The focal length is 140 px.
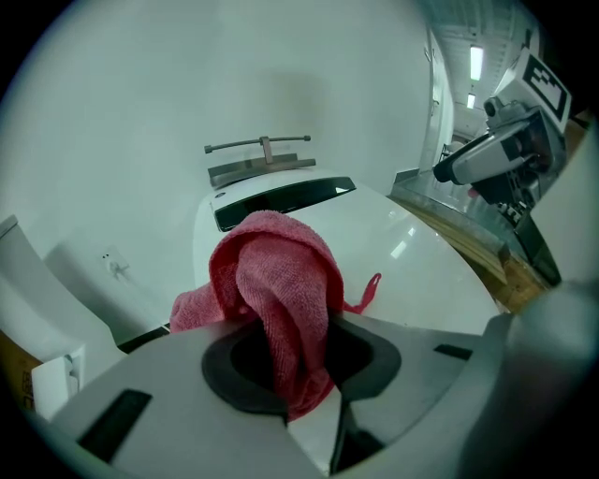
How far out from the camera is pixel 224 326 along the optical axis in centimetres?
6.6

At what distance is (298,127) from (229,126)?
226 millimetres

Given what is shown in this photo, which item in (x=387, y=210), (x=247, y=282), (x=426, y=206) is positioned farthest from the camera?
(x=426, y=206)

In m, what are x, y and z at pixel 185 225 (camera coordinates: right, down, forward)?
(-0.333, -0.041, 0.351)

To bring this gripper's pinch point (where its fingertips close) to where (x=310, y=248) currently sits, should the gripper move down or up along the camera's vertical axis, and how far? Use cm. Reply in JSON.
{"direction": "up", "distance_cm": 4.8}

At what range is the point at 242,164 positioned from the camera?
1.201 ft

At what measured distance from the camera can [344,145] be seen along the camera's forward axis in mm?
561

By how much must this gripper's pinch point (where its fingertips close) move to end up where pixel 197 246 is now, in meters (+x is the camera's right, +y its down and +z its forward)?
(-0.149, -0.044, 0.063)

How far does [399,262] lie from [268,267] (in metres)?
0.19

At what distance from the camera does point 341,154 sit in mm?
577

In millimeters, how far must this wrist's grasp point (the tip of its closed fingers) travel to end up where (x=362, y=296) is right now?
70

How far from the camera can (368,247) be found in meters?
0.19

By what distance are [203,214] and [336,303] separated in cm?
24.1

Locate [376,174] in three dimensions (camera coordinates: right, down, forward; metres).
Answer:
(0.526, -0.442, 0.834)

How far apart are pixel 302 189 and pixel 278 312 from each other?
22.9 centimetres

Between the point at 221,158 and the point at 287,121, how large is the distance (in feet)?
0.80

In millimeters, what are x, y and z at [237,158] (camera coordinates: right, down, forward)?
(-176, -233, 353)

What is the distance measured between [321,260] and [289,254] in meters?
0.02

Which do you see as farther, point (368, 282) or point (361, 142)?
point (361, 142)

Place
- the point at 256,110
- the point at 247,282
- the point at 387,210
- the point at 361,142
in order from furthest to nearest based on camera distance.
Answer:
the point at 361,142
the point at 256,110
the point at 387,210
the point at 247,282

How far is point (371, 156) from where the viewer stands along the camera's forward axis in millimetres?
710

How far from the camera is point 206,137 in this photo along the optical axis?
0.906 ft

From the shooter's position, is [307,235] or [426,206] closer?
[307,235]

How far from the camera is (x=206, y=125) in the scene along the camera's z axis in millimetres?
260

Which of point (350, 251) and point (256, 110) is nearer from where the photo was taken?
point (350, 251)

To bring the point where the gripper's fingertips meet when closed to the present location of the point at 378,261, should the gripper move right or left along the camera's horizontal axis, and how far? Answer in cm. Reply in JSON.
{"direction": "right", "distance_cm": 9.9}

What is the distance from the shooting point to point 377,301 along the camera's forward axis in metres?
0.14
